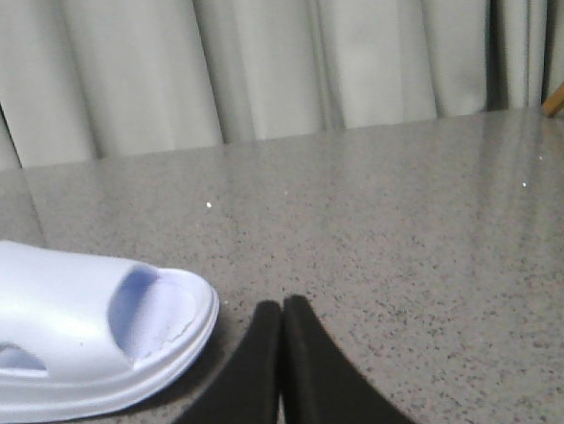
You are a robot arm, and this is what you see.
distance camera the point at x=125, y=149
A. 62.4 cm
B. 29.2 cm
A
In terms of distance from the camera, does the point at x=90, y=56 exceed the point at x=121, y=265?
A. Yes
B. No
A
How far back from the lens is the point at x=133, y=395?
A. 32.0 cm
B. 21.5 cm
B
